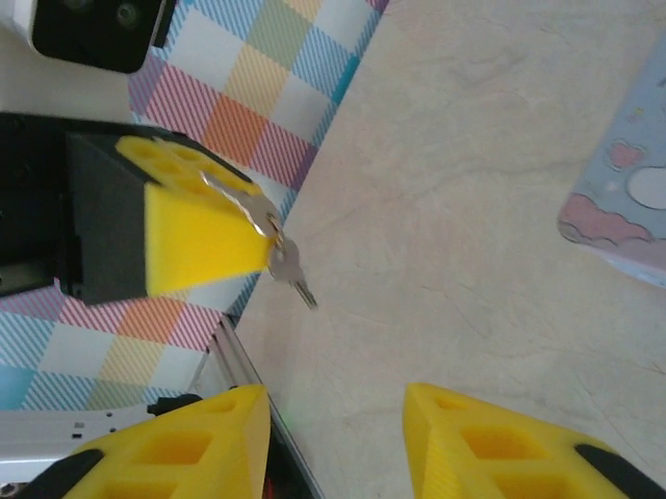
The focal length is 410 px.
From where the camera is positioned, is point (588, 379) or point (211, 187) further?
point (588, 379)

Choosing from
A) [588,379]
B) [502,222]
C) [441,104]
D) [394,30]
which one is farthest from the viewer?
[394,30]

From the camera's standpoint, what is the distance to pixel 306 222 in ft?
2.02

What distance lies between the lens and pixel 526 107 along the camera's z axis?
1.183 ft

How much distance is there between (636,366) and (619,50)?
0.23 m

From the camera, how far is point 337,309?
19.10 inches

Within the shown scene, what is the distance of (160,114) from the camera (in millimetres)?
617

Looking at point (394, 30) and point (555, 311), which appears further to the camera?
point (394, 30)

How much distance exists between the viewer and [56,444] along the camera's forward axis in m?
0.36

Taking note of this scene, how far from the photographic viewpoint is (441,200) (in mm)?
406

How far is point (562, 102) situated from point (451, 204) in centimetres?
12.3

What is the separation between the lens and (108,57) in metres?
0.14

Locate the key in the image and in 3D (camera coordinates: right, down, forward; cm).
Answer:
(291, 272), at (-1.2, 0.7, 13.6)

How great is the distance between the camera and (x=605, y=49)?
12.51 inches

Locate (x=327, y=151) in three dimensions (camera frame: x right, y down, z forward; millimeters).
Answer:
(-1, -156, 640)

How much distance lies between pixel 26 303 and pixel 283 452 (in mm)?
455

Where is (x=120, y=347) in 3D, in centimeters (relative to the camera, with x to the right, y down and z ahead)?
(-35.5, 16.5, 69.3)

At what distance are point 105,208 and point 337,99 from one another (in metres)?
0.67
